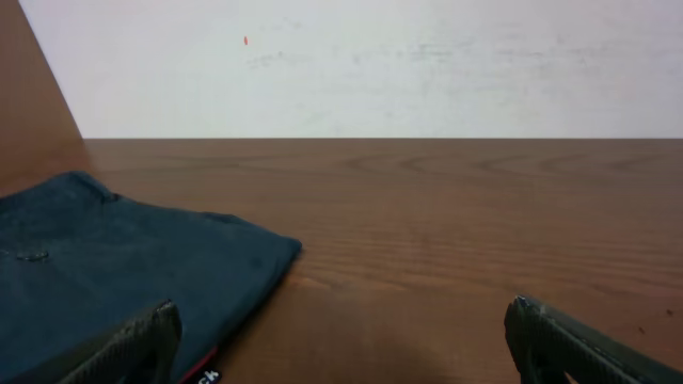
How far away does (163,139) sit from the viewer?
639 millimetres

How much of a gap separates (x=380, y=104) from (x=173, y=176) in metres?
0.34

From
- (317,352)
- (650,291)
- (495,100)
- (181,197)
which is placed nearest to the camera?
(317,352)

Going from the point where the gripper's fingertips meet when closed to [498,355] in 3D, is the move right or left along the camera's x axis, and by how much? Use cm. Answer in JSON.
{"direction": "right", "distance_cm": 11.9}

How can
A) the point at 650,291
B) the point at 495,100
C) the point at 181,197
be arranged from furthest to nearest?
the point at 495,100
the point at 181,197
the point at 650,291

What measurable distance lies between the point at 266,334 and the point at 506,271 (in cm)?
23.1

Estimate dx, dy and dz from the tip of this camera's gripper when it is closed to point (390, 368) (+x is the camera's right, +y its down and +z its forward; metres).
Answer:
(0.035, 0.096, 0.159)

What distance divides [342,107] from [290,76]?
0.10 meters

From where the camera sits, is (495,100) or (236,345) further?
(495,100)

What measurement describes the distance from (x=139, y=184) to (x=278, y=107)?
0.807ft

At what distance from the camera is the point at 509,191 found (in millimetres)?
457

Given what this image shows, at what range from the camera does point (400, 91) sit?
56.3 cm

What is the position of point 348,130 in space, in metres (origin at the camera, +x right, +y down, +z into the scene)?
(0.008, -0.108, 0.605)

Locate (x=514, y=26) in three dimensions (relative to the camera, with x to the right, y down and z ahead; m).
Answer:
(0.250, -0.244, 0.502)

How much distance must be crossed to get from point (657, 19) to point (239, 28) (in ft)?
1.99

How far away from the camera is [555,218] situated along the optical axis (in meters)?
0.41

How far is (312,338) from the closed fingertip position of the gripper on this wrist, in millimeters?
201

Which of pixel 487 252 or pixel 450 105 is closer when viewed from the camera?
pixel 487 252

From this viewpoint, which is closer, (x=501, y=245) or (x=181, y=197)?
(x=501, y=245)

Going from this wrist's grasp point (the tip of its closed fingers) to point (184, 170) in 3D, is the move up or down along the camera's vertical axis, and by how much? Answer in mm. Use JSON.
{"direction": "up", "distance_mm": 69}

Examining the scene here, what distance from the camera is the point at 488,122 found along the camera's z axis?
1.900 feet

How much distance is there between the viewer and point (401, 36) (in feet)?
1.71

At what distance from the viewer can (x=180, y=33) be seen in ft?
1.79

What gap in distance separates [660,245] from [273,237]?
400 mm

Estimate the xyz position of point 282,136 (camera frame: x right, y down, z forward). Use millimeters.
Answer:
(-110, -102, 621)

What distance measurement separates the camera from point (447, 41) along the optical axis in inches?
20.44

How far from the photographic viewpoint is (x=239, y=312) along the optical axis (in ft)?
0.83
